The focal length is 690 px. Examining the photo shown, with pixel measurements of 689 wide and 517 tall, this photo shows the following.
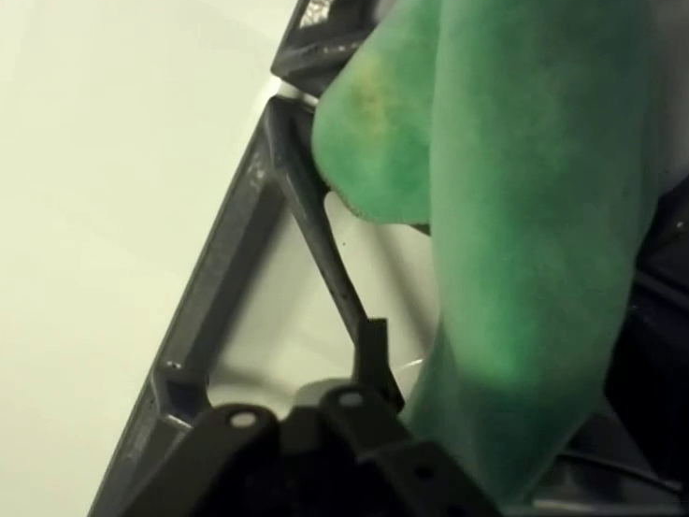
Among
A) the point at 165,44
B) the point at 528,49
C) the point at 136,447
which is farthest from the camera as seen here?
the point at 136,447

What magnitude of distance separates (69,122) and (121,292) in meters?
0.062

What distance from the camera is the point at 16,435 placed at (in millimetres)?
281

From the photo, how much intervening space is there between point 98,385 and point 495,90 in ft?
0.671

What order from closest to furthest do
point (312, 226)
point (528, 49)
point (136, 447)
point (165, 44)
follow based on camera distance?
point (528, 49), point (312, 226), point (165, 44), point (136, 447)

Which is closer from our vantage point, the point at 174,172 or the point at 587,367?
the point at 587,367

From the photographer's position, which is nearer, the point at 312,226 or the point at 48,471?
the point at 312,226

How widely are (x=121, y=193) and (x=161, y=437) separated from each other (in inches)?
3.59

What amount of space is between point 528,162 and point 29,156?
0.192m

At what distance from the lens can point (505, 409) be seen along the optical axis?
0.433 feet

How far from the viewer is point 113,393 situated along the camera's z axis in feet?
0.882

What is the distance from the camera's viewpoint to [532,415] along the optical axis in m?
0.132

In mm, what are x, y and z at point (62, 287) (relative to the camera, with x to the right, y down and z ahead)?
(-105, 11, 261)

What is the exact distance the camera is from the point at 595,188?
12.8 cm

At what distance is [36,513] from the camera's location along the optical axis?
29.0cm

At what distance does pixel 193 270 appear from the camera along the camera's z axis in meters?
0.251

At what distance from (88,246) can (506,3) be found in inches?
7.19

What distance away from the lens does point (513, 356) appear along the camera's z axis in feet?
0.429

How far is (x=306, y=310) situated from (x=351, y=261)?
0.090ft

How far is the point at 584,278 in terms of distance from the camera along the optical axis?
129mm

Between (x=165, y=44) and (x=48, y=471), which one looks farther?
(x=48, y=471)

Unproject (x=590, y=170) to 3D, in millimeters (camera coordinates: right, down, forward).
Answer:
(46, -17, 128)

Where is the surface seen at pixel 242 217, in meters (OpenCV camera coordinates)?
(-0.035, -0.014, 0.239)
